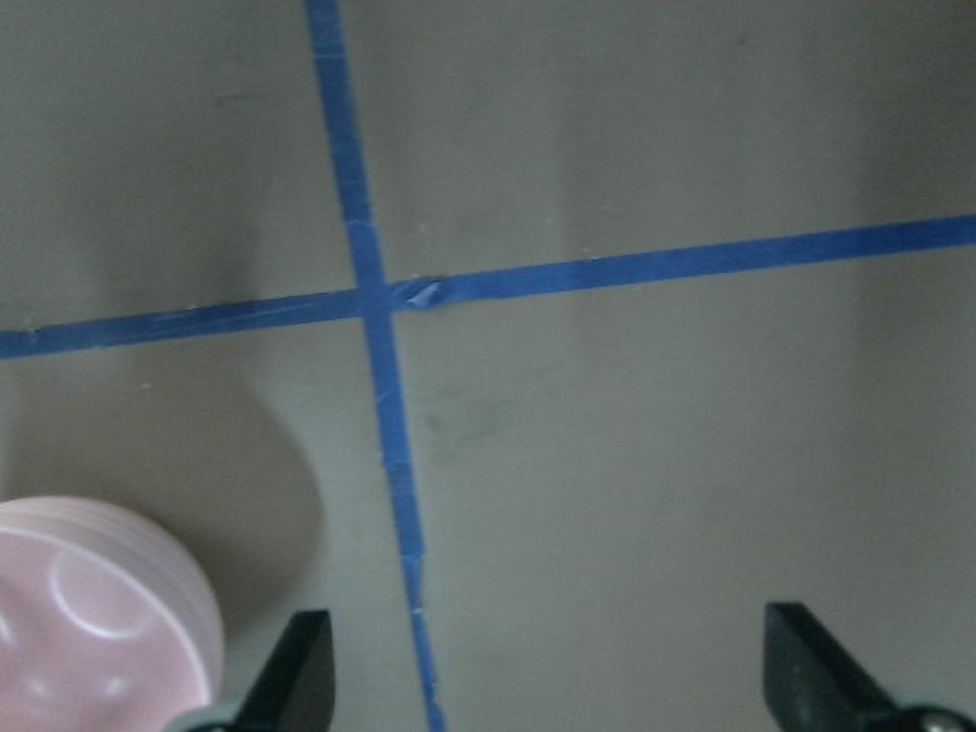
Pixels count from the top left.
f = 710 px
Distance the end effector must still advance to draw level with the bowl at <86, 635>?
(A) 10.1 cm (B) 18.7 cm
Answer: A
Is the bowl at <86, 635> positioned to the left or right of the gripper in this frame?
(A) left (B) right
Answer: A
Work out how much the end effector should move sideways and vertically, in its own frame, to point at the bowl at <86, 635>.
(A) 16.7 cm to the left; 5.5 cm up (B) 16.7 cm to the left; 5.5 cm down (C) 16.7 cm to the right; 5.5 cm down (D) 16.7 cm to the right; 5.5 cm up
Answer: B
